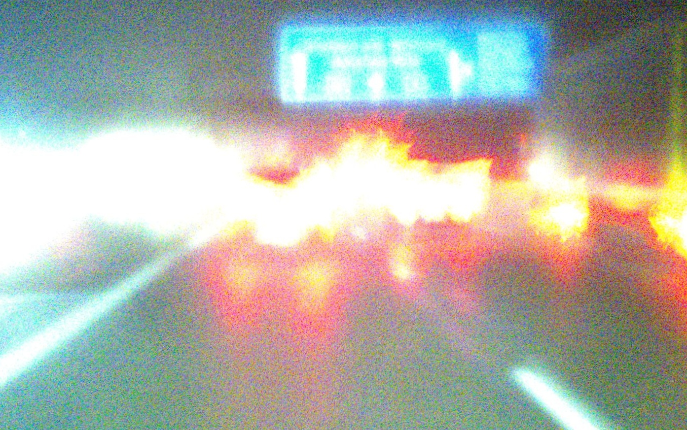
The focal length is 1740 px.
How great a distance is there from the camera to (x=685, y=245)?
25766mm

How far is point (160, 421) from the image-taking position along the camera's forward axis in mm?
10624

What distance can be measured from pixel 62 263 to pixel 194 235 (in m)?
5.98

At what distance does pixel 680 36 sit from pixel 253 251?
25.1ft

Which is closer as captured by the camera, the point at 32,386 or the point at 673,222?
the point at 32,386

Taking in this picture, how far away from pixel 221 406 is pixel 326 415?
727mm

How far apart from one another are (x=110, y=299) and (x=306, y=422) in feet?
32.3

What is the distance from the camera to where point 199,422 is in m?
10.4

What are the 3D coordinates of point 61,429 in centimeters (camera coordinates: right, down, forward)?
(-165, 124, 1013)

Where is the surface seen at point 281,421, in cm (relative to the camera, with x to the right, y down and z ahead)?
(-38, 126, 1070)

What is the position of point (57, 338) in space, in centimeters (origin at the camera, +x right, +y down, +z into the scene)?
(-259, 111, 1569)

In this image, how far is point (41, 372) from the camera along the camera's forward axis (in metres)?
13.7

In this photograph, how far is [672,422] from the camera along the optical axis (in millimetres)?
10605

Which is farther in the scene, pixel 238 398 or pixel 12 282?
pixel 12 282

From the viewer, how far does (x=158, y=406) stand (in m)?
11.1

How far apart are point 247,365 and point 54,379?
60.6 inches

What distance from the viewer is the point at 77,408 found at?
11.0 metres

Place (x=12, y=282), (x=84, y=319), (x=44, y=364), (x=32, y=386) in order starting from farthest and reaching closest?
(x=12, y=282), (x=84, y=319), (x=44, y=364), (x=32, y=386)

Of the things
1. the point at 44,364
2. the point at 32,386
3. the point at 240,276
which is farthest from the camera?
the point at 240,276

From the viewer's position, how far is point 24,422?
10445 millimetres

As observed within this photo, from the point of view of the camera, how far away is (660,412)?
11.1 m

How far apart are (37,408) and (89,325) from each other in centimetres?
586
